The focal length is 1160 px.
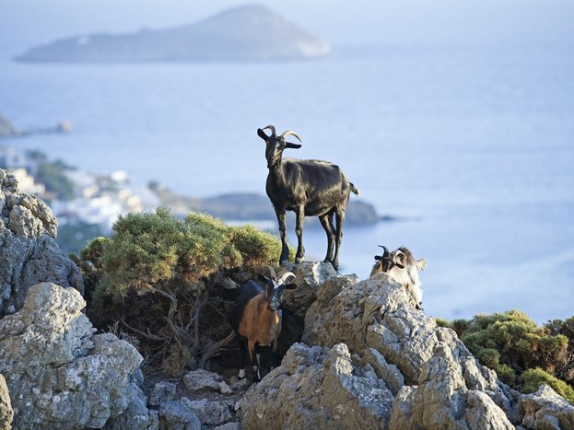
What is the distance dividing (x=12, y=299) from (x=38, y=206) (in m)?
1.91

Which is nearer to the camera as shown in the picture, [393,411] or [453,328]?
[393,411]

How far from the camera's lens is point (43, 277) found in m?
20.2

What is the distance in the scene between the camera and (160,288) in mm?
21153

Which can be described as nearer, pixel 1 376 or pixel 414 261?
pixel 1 376

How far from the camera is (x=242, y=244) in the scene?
73.1 feet

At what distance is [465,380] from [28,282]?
7.78 meters

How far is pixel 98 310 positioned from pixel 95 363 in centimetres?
454

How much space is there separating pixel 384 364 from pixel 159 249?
5.03 meters

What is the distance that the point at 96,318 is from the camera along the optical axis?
70.7 feet

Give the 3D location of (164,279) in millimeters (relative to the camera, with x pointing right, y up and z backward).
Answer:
(-2190, -1153, -20762)

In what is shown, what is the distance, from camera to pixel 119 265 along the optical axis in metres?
20.6

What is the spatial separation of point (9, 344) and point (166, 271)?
4.03 metres

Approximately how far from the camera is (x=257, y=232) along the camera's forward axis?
74.0 ft

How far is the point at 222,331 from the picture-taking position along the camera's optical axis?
21.6m

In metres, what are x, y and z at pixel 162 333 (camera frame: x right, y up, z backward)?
(-2.29, -2.19, -21.39)

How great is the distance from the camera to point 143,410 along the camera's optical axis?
1768cm

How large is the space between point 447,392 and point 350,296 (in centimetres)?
332

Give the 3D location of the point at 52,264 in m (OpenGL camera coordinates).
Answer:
(-4.13, -0.87, -20.43)

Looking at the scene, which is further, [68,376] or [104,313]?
[104,313]

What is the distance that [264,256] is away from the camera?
878 inches
